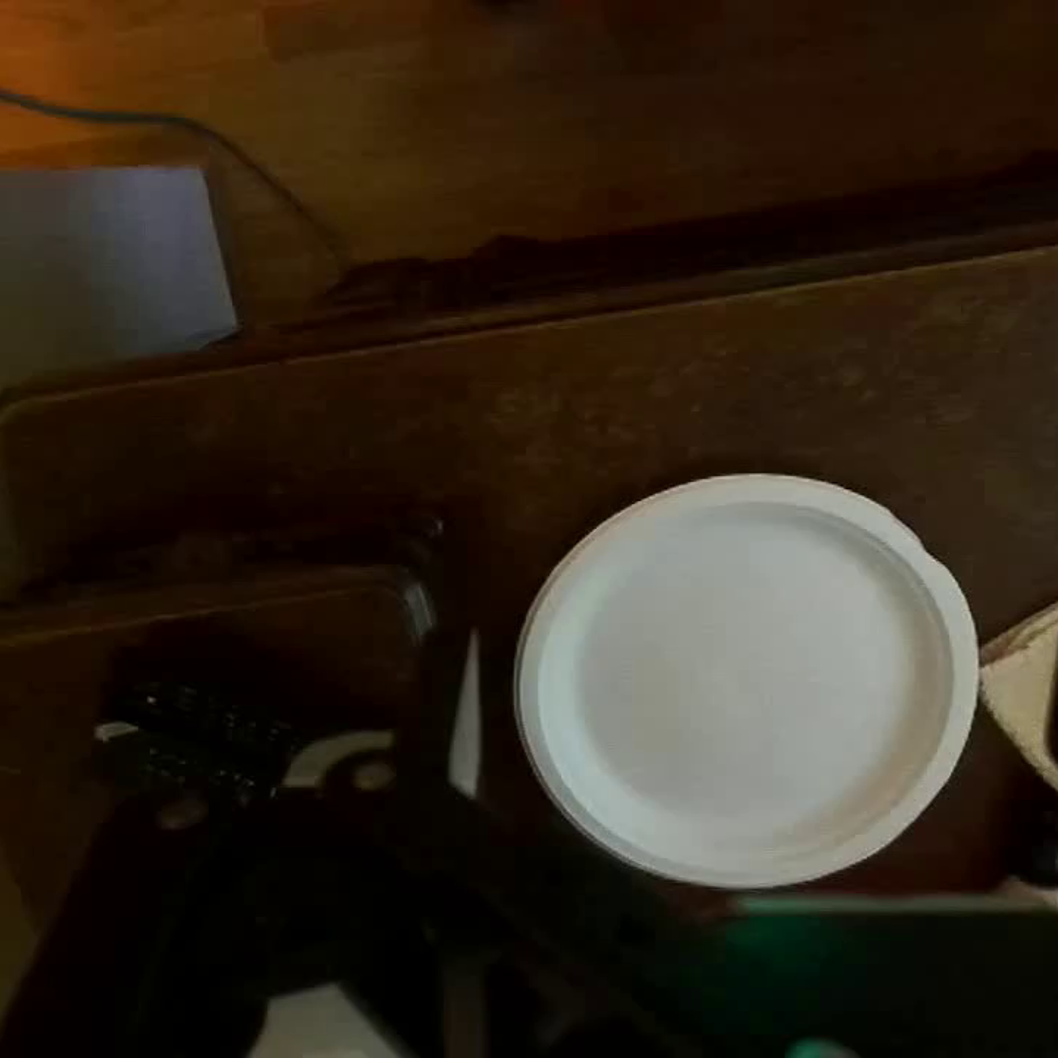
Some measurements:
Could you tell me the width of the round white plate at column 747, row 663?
255 millimeters wide.
